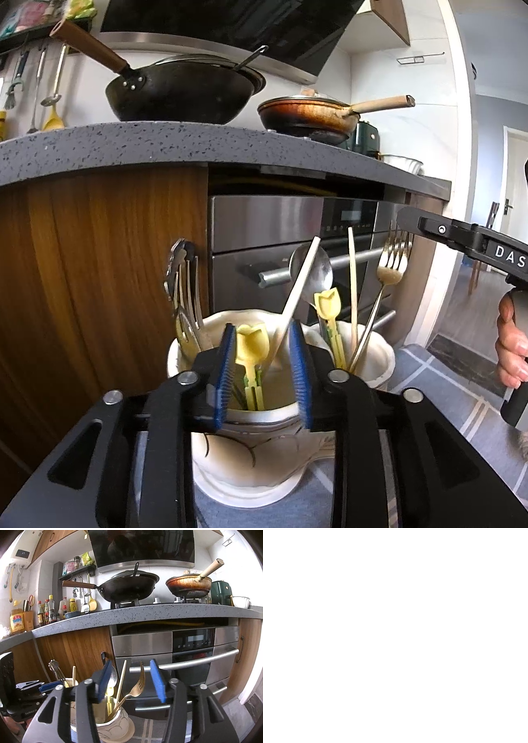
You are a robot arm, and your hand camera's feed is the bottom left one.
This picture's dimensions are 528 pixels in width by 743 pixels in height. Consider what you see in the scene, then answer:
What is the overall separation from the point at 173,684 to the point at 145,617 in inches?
8.82

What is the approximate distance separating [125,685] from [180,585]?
57.2 centimetres

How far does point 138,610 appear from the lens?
27.4 centimetres

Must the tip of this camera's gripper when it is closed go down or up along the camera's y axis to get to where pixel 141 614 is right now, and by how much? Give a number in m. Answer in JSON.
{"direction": "up", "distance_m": 0.100}

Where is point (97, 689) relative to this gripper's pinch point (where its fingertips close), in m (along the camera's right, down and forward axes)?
(-0.028, 0.006, -0.057)

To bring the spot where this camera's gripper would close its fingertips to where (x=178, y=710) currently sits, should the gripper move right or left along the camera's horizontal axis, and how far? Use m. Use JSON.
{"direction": "right", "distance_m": 0.030}

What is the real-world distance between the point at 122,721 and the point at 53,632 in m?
0.388

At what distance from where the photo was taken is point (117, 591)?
46.5cm

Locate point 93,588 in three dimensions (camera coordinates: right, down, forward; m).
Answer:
(-0.189, -0.254, 0.458)

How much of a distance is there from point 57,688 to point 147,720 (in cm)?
25.7

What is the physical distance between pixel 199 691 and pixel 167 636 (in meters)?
0.263

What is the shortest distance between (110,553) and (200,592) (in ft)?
2.428

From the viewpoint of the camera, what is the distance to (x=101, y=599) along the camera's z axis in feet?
2.792

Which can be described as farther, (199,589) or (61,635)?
(199,589)

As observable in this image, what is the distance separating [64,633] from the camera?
34.7cm

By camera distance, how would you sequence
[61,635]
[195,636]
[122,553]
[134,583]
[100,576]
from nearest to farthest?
[195,636] → [61,635] → [134,583] → [122,553] → [100,576]

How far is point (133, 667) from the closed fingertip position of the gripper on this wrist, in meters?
0.191

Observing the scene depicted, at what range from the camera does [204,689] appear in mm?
62

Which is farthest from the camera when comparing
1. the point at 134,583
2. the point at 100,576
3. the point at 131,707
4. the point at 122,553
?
the point at 100,576

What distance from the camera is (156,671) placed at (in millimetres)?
101

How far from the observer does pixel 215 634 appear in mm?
288

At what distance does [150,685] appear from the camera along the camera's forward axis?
0.368m

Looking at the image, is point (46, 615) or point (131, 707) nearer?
point (131, 707)

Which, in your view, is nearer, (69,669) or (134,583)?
(69,669)

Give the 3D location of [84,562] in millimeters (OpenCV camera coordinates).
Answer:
(-426, -707, 679)

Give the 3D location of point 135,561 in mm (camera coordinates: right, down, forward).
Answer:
(45, -644, 681)

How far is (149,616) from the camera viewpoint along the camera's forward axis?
275mm
